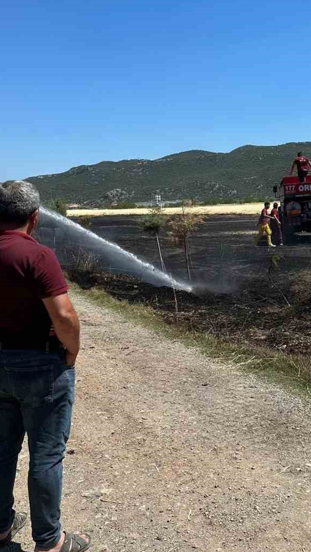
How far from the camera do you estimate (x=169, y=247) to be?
90.3ft

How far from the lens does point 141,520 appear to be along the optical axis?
3.73 meters

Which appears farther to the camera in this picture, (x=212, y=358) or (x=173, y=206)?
(x=173, y=206)

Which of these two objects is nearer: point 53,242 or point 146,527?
point 146,527

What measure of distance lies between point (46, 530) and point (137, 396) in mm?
2952

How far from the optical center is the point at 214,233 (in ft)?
122

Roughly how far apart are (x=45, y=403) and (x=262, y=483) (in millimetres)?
1895

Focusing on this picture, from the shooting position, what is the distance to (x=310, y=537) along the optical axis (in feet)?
11.4

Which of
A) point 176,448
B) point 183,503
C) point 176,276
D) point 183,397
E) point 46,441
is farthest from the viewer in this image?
point 176,276

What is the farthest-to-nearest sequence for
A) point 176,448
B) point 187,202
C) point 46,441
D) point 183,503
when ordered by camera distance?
point 187,202, point 176,448, point 183,503, point 46,441

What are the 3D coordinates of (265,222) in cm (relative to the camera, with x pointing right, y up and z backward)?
(433, 210, -2256)

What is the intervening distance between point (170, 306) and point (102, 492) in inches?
293

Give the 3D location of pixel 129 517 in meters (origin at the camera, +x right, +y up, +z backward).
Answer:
(-0.15, -1.50, -3.78)

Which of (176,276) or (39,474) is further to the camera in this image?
(176,276)

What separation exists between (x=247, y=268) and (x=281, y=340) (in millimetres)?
8917

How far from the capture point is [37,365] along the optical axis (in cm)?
303

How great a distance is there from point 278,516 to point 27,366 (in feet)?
6.23

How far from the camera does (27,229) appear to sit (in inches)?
124

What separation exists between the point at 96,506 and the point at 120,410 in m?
1.84

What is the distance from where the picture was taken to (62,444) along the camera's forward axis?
3236mm

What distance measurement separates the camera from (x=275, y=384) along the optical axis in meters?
6.46

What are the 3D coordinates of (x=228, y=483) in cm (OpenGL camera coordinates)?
(51, -145, -419)

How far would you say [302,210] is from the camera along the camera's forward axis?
2561 centimetres
